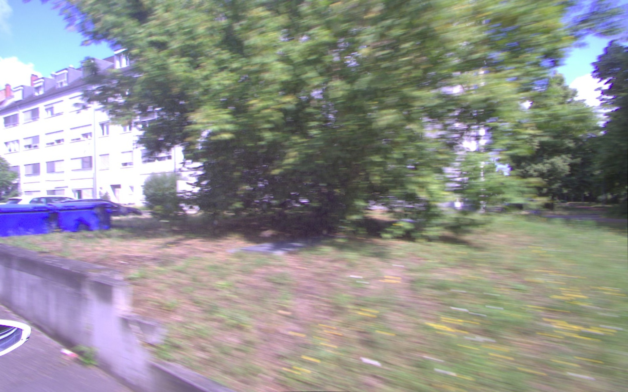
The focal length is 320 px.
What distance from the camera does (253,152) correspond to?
507 centimetres

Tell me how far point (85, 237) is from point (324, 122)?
520cm

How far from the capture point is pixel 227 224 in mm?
8619

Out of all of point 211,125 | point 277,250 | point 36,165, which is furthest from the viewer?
point 36,165

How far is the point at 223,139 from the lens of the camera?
472 cm

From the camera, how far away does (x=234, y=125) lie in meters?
4.37

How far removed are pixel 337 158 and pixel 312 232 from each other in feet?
7.01

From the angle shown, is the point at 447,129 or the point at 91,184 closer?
the point at 447,129

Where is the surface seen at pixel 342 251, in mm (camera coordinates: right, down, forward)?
(401, 669, 4508)

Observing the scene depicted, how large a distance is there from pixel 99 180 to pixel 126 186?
427 cm

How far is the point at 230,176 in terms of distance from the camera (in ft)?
19.2

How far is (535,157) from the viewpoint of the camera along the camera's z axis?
30858 mm

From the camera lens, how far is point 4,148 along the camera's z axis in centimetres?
4164

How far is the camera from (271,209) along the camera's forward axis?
7.12 m

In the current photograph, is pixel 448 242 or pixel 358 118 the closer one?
pixel 358 118

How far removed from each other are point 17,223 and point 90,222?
55.2 inches

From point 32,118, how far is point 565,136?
50.7m

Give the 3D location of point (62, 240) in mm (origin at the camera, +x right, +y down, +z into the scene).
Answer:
(-4255, 623, 5435)

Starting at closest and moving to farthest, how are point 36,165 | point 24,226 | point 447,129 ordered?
1. point 447,129
2. point 24,226
3. point 36,165

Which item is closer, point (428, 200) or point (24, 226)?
point (428, 200)

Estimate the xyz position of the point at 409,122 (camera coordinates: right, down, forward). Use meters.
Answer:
(1.61, -1.29, 5.44)

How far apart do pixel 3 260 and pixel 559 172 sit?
35790 mm

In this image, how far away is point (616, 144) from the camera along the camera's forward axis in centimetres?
1474
